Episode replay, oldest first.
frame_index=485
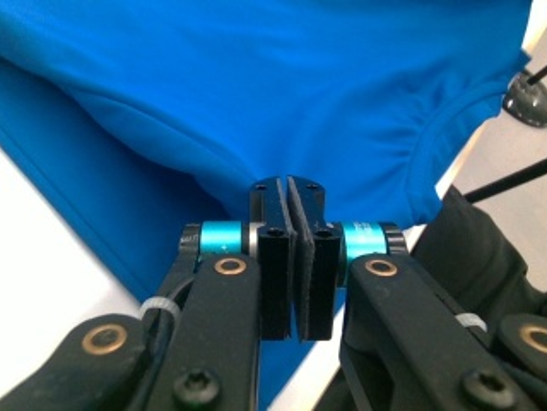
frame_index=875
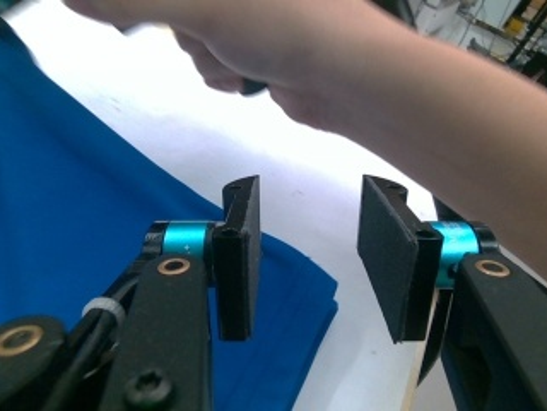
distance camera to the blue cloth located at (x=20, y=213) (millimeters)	177
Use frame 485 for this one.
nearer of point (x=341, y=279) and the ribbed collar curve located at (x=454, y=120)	point (x=341, y=279)
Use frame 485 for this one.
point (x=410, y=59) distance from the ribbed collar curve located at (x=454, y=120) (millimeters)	48
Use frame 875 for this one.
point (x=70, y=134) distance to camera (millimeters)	219
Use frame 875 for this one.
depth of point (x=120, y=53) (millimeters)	314
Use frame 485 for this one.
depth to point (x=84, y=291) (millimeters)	125
